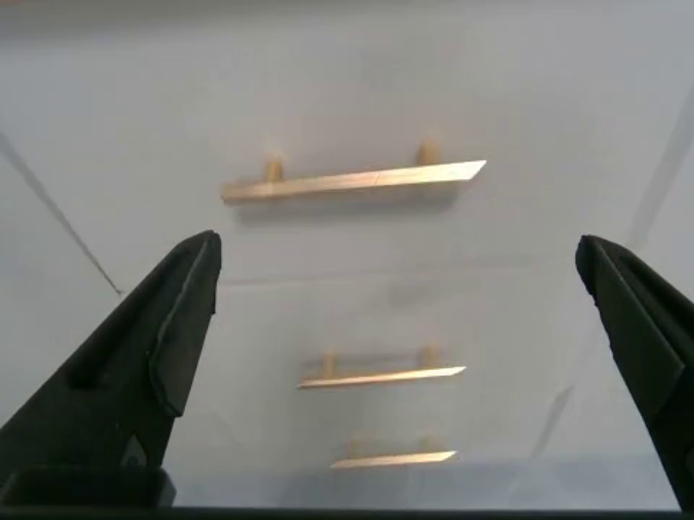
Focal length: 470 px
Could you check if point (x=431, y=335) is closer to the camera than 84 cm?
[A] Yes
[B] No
A
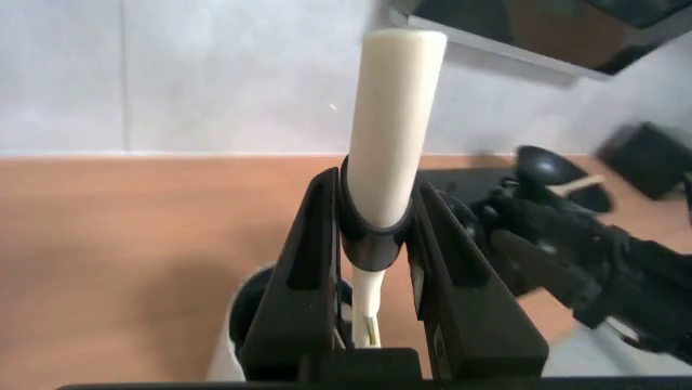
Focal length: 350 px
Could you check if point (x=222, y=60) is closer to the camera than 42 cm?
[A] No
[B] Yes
A
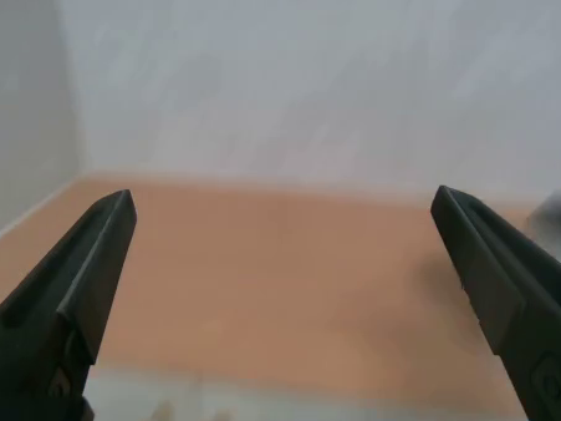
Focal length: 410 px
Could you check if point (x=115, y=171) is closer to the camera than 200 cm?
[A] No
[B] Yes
B
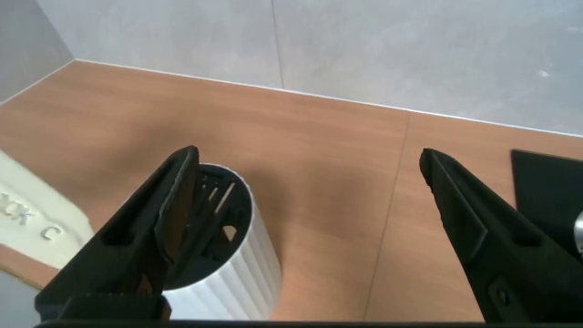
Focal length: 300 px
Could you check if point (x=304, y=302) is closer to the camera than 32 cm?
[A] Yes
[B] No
B
